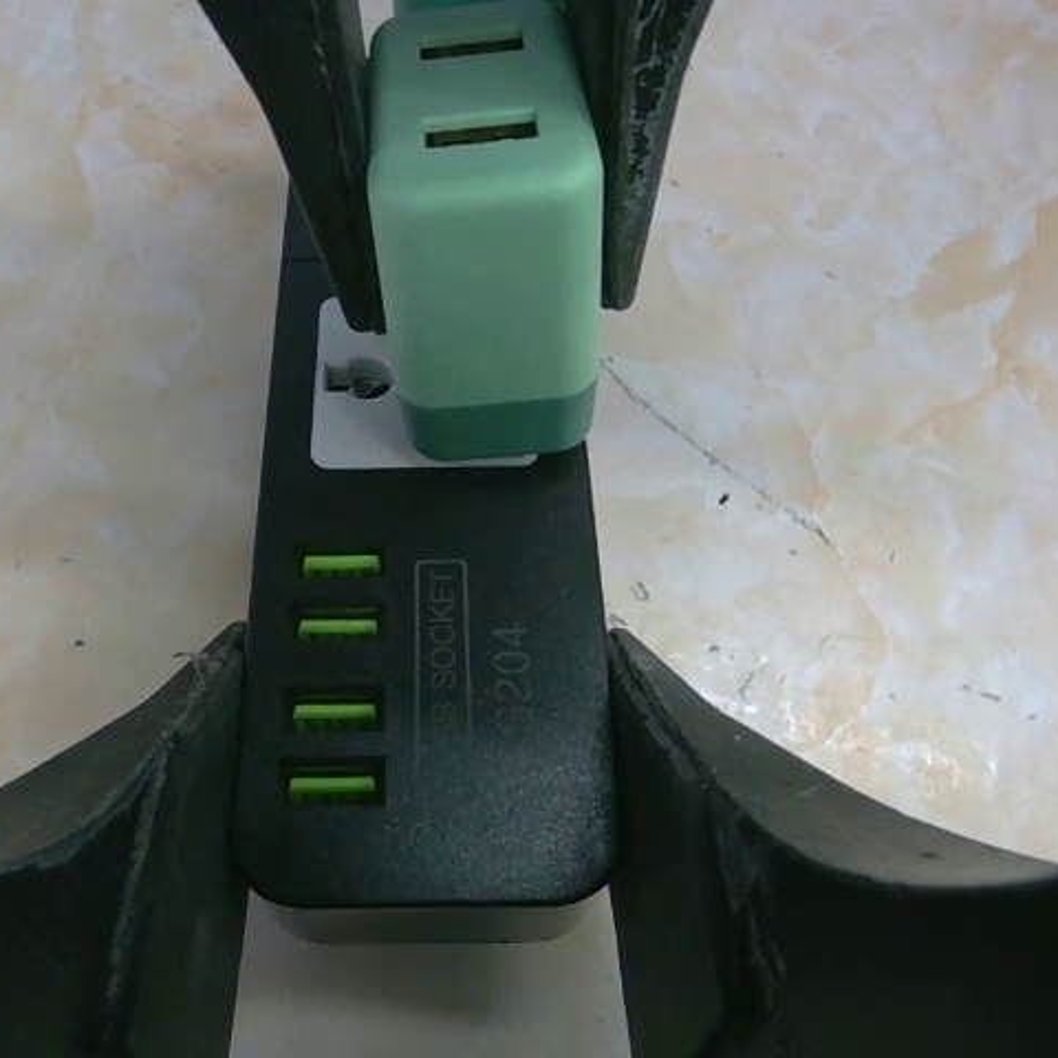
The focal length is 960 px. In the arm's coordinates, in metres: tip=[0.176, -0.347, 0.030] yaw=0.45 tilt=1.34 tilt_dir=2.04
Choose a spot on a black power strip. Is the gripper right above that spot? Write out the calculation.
Black power strip: at (426, 814)
Spot straight below the gripper: (431, 652)
Offset right in the picture: about 0.001 m
Offset up in the picture: about -0.030 m
Picture right, in the arm's axes = (cos(yaw), sin(yaw)) = (cos(0.45), sin(0.45)) = (0.900, 0.435)
Picture up, in the arm's axes = (-sin(yaw), cos(yaw)) = (-0.435, 0.900)
Move = offset right * picture right + offset up * picture up = 0.001 * (0.900, 0.435) + (-0.030) * (-0.435, 0.900) = (0.014, -0.027) m
Target = tip + move = (0.176, -0.347) + (0.014, -0.027) = (0.190, -0.374) m
Distance to move = sqrt(0.014^2 + (-0.027)^2) = 0.030 m
Lined up (within 0.02 m)? 0.030 >= 0.02, so no
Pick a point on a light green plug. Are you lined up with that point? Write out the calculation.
Light green plug: at (483, 186)
Spot straight below the gripper: (431, 652)
Offset right in the picture: about 0.009 m
Offset up in the picture: about 0.027 m
Picture right, in the arm's axes = (cos(yaw), sin(yaw)) = (cos(0.45), sin(0.45)) = (0.900, 0.435)
Picture up, in the arm's axes = (-sin(yaw), cos(yaw)) = (-0.435, 0.900)
Move = offset right * picture right + offset up * picture up = 0.009 * (0.900, 0.435) + 0.027 * (-0.435, 0.900) = (-0.004, 0.028) m
Target = tip + move = (0.176, -0.347) + (-0.004, 0.028) = (0.172, -0.319) m
Distance to move = sqrt((-0.004)^2 + 0.028^2) = 0.028 m
Lined up (within 0.02 m)? 0.028 >= 0.02, so no
